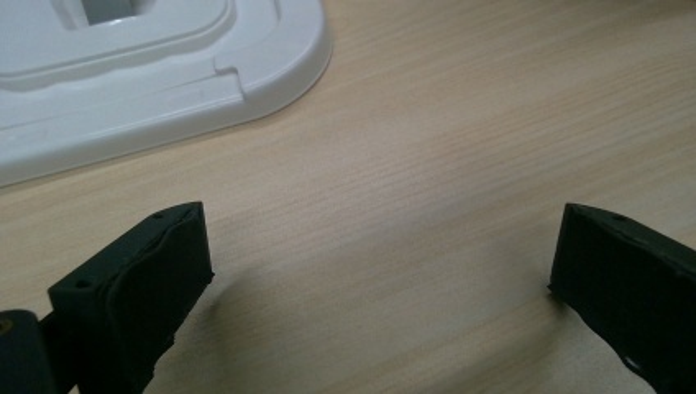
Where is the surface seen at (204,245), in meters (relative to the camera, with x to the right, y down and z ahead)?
(-0.034, 0.011, 0.084)

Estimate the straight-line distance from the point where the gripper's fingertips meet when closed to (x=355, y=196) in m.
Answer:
0.01

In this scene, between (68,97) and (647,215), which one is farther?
(68,97)

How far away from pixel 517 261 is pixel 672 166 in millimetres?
66

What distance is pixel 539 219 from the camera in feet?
0.37

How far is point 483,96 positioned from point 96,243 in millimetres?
145

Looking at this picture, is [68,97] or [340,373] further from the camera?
[68,97]

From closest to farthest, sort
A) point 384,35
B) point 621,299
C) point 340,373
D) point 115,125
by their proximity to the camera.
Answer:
point 621,299, point 340,373, point 115,125, point 384,35

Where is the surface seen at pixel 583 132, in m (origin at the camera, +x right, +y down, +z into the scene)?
(0.084, -0.023, 0.126)

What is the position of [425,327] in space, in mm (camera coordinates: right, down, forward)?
(22, 37, 100)

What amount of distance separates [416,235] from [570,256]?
1.69 inches

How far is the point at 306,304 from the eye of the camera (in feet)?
0.34

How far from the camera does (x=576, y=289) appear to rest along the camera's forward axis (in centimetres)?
8.0

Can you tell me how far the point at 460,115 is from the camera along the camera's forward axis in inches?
5.18

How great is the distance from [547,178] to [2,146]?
18.5 cm

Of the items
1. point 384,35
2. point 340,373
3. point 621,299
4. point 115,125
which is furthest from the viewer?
point 384,35

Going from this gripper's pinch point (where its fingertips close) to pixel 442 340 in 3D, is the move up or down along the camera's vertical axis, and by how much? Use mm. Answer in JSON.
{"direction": "down", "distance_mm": 32}

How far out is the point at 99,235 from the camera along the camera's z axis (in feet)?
0.38

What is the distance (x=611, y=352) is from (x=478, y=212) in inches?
2.00

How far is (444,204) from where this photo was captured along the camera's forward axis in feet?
0.38

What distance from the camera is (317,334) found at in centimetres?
10.0

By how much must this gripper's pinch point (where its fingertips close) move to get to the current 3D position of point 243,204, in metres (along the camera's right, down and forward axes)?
(-0.044, -0.005, 0.006)

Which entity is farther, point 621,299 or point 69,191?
point 69,191

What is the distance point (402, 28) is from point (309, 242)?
102mm

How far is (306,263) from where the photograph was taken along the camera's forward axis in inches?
4.31

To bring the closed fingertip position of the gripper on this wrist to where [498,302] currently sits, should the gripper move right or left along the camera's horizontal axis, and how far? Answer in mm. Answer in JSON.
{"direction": "right", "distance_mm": 34}

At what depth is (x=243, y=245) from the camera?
0.369 feet
